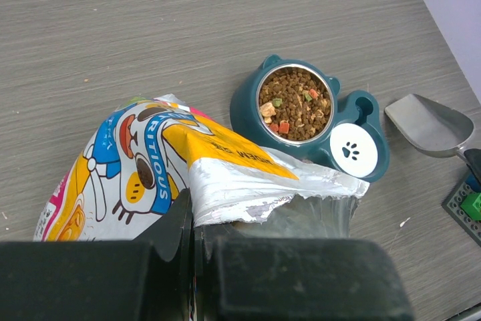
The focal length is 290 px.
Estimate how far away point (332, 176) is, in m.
0.174
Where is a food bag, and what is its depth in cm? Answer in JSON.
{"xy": [159, 150], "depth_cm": 17.0}
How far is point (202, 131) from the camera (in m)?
0.168
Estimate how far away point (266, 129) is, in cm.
40.7
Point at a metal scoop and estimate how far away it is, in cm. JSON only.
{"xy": [436, 128], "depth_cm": 47.7}
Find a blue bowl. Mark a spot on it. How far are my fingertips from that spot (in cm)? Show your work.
Where the fingertips would meet: at (191, 197), depth ~ 14.9 cm
Blue bowl: at (332, 150), depth ~ 45.1 cm
Forward = object depth - fingertip depth = 45.1 - 14.9 = 30.2 cm
Right of the fingertips ~ 21.4 cm
Down from the fingertips ~ -3.6 cm
Distance = sqrt(forward**2 + right**2 + down**2) = sqrt(30.2**2 + 21.4**2 + (-3.6)**2) = 37.2 cm
